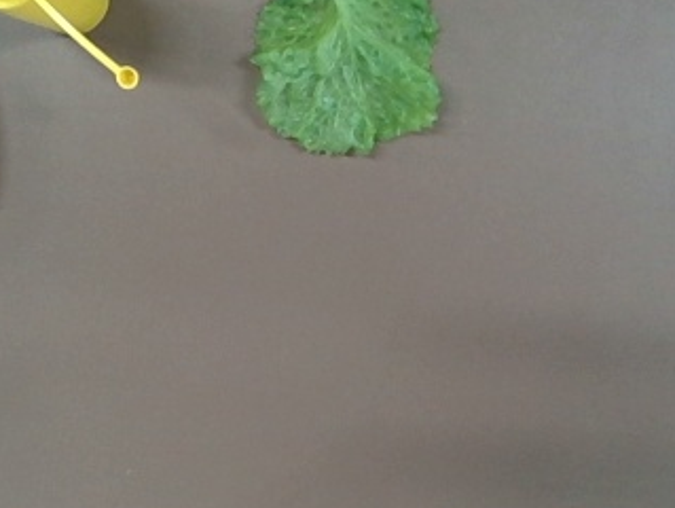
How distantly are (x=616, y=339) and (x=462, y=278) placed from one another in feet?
0.381

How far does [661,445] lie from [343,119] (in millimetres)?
319

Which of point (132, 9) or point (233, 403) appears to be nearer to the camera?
point (132, 9)

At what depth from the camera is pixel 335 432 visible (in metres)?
0.559

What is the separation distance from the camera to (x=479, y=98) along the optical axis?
524mm

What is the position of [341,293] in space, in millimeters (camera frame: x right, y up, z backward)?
(2, -27, -542)

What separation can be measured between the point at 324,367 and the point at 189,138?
0.568 ft

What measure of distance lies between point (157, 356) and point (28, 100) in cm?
18.1

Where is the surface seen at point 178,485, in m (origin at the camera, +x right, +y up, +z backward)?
(-0.112, -0.163, -0.561)

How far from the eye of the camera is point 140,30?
0.508m

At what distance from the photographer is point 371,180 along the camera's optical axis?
53.0 centimetres

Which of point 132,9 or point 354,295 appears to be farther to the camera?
point 354,295

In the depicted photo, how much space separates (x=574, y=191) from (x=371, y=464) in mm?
229

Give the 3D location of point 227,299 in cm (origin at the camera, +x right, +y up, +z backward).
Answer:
(-7.3, -3.1, -53.9)

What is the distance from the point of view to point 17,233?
20.68 inches

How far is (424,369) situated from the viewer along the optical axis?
1.817ft

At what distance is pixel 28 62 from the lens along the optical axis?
0.508 metres

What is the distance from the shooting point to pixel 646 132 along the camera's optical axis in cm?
53.2

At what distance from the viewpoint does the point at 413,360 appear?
55.2 centimetres

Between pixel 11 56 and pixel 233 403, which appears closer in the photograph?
pixel 11 56

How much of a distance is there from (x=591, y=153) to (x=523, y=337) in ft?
0.417
